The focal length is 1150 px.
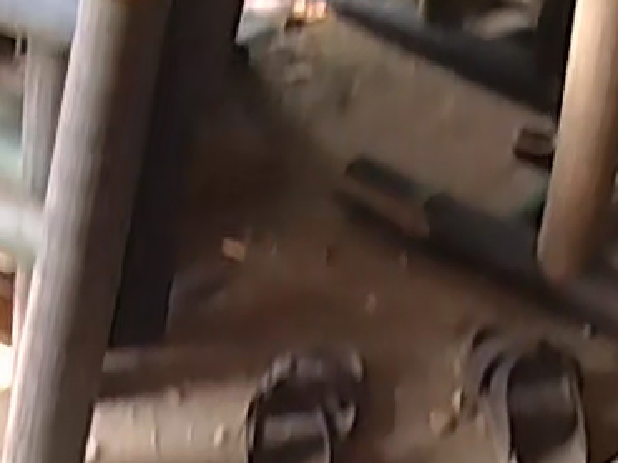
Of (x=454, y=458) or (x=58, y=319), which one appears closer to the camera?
(x=58, y=319)

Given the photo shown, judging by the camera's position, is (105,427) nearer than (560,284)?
Yes

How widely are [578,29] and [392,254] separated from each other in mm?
389

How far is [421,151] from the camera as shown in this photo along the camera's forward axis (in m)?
1.618

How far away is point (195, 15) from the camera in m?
1.263

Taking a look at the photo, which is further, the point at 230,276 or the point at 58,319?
the point at 230,276

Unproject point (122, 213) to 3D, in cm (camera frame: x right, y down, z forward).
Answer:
(-15.8, -1.6, 98.5)

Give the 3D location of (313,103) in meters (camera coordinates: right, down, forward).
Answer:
(0.006, -0.188, 1.688)

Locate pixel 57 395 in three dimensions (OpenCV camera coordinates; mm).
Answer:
(-217, 141, 1024)

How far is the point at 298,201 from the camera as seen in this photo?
1.507 metres

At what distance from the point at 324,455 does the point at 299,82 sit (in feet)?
2.618

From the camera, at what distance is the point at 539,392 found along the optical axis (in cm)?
116.1

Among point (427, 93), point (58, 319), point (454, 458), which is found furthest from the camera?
point (427, 93)

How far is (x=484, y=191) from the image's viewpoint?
5.151 feet

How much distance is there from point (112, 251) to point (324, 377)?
0.277 metres

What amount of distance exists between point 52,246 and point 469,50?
1.039m

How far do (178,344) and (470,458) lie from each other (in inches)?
13.52

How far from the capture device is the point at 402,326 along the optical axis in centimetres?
131.7

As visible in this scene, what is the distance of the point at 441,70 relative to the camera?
6.022 ft

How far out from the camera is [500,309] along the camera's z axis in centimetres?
133.7

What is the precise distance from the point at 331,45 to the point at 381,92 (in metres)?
0.182

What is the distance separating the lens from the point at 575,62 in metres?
1.203

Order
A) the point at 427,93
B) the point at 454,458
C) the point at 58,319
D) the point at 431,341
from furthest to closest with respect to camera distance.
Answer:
the point at 427,93 > the point at 431,341 > the point at 454,458 > the point at 58,319
